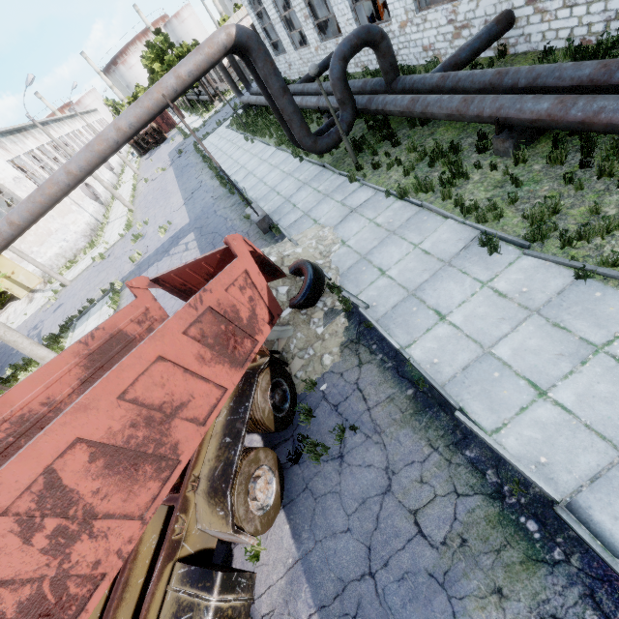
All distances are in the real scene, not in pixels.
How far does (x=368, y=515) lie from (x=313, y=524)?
0.96m

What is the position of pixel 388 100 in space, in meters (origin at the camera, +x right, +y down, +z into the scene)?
(2.59, -6.89, 10.18)

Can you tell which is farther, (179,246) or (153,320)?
(179,246)

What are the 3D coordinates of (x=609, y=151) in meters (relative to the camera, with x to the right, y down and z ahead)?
(5.72, -3.01, 5.89)

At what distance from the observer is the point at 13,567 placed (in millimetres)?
2365

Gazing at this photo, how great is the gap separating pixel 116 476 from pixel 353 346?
466 cm

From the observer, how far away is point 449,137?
30.8 ft

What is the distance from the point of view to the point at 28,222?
8.99m

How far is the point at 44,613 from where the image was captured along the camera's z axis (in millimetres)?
2480

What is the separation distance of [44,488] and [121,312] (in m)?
4.53

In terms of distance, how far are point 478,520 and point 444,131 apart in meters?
10.3

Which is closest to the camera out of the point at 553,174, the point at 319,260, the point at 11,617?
the point at 11,617

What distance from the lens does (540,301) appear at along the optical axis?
5230 mm

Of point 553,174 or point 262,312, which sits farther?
point 553,174

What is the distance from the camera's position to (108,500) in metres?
3.03

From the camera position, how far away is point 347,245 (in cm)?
887

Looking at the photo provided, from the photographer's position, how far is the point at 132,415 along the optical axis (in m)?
3.38

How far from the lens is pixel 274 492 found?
5.30 meters

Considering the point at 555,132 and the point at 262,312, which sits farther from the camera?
the point at 555,132

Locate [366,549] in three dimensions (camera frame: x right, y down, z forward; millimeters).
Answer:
(815, 3461, 4457)

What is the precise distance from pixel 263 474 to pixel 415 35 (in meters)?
17.2

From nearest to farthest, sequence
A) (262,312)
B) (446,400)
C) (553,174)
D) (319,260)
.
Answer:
1. (446,400)
2. (262,312)
3. (553,174)
4. (319,260)

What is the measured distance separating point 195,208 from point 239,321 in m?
15.9
